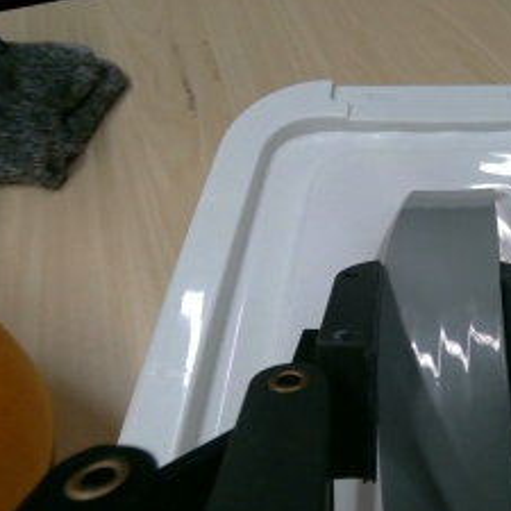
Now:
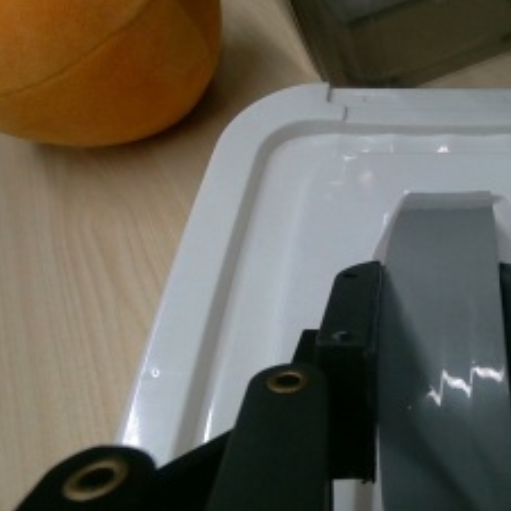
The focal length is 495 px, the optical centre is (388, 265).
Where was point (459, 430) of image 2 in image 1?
moved
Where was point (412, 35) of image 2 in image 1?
out of view
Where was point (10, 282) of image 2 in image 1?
out of view
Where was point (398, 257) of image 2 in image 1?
moved
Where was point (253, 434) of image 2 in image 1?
on the gripper
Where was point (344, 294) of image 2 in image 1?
on the gripper
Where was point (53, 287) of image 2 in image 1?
out of view
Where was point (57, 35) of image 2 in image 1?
out of view
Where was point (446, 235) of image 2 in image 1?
moved
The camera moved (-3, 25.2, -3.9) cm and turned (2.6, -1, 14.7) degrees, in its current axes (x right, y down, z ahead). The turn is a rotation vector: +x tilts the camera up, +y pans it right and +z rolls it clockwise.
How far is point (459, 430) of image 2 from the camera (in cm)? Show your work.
In image 1: it moved, so can't triangulate
Depth ≈ 7.7 cm
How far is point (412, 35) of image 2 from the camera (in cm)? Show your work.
In image 1: out of view, so can't triangulate
Depth ≈ 21.7 cm
